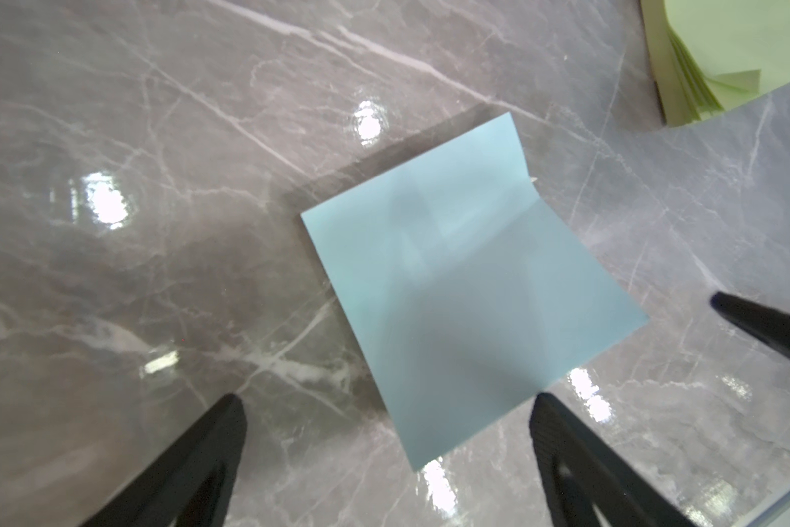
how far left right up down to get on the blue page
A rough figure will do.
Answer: Right by 21mm; up by 22mm.
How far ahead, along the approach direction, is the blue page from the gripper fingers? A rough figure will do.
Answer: Roughly 25mm.
